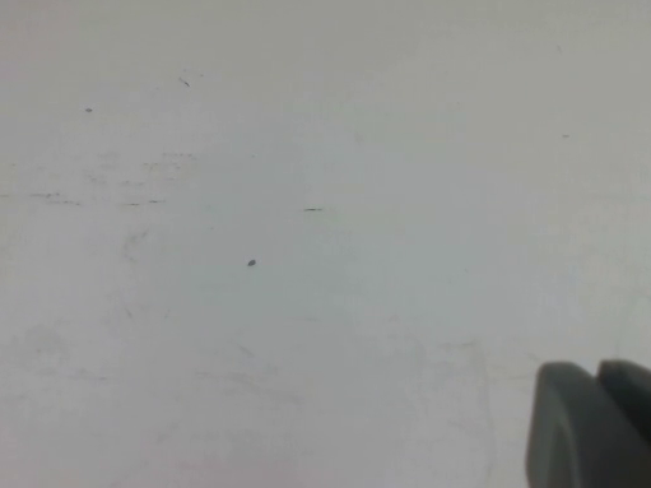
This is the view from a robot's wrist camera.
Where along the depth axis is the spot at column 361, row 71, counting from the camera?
41.8cm
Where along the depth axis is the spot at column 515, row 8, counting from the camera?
46.3cm
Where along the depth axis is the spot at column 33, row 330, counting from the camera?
30.0cm
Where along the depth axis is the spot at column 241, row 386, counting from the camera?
28.5cm
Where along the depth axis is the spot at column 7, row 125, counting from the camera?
37.9cm
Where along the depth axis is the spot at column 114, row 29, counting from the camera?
43.7cm
